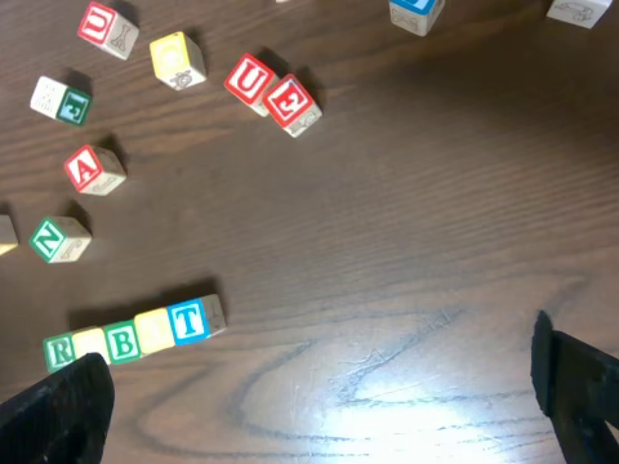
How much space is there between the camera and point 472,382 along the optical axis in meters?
0.293

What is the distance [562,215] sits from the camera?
0.925 feet

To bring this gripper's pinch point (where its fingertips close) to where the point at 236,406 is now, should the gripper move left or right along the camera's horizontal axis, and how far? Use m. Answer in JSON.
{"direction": "left", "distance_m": 0.059}

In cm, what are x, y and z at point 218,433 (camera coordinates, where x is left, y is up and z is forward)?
(7.3, -16.3, 33.9)

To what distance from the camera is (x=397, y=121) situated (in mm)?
311

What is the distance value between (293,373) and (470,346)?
0.436 ft

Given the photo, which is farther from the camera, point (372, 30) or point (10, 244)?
point (10, 244)

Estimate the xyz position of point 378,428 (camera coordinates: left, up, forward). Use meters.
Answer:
(-0.051, -0.145, 0.308)

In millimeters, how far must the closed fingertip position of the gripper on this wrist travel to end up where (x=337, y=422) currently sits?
247

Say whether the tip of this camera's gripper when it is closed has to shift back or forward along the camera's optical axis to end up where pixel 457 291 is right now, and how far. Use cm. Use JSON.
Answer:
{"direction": "forward", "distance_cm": 20.2}

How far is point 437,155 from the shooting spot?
304mm

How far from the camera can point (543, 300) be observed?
283 mm

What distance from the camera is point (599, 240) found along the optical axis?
276 mm

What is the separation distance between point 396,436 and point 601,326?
0.159 m

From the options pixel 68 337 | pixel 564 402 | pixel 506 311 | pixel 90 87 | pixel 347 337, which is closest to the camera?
pixel 564 402

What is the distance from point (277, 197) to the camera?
1.090ft

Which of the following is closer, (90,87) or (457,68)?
(457,68)

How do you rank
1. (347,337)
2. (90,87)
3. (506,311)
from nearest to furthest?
1. (506,311)
2. (347,337)
3. (90,87)

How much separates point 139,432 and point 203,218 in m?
0.191

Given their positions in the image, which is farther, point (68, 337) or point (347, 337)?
point (68, 337)

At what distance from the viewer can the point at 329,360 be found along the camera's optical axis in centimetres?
31.9

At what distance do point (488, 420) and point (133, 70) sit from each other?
0.400 meters

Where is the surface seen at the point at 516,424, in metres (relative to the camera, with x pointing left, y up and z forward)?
(-0.143, -0.133, 0.285)

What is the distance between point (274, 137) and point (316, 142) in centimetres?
3.5

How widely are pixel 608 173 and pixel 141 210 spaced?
356 mm

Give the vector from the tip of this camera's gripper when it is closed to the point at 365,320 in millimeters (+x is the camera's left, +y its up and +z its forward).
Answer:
(-41, -31, 218)

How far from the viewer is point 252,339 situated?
0.334m
